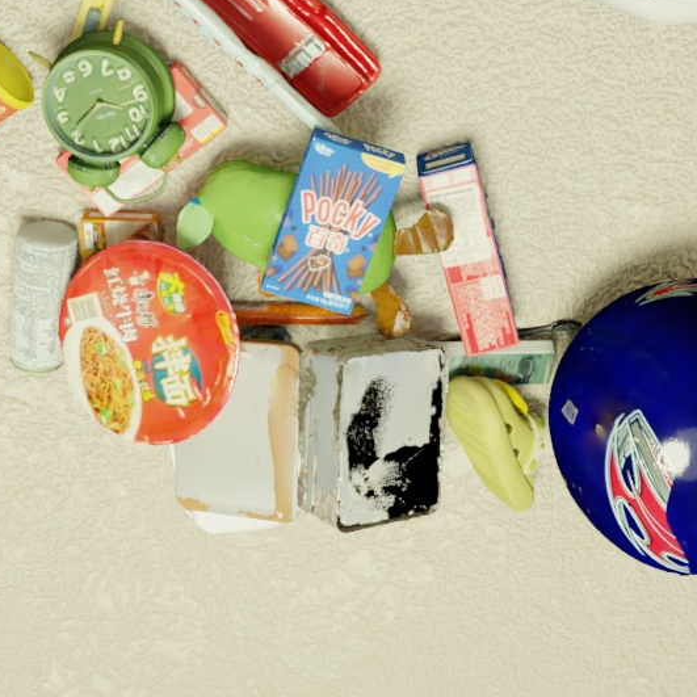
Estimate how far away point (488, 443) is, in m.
1.21
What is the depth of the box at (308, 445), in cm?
117.3
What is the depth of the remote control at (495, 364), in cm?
123.1
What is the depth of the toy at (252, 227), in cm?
113.0
